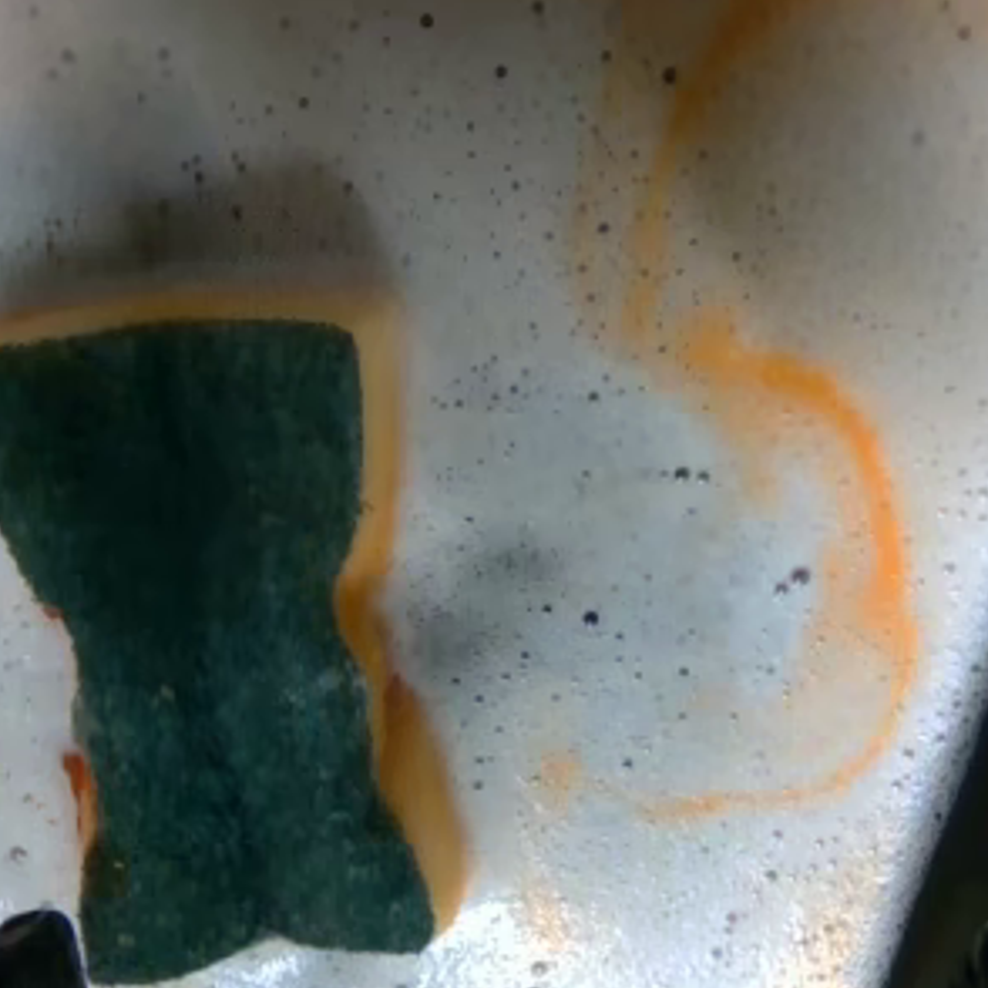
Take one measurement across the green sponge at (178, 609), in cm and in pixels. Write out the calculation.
True size: about 8.4 cm
Edge pixels: (140, 326), (225, 959)
Size in pixels = sqrt((225 - 140)^2 + (959 - 326)^2) = 639 px
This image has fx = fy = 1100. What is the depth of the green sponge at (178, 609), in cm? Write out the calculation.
Distance = focal length * true size / size in pixels = 1100 * 8.4 / 639 = 14.5 cm
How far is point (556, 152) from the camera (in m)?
0.147
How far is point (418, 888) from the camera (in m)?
0.149
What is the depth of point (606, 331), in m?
0.156
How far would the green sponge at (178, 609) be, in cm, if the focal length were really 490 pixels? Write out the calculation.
Distance = focal length * true size / size in pixels = 490 * 8.4 / 639 = 6.4 cm
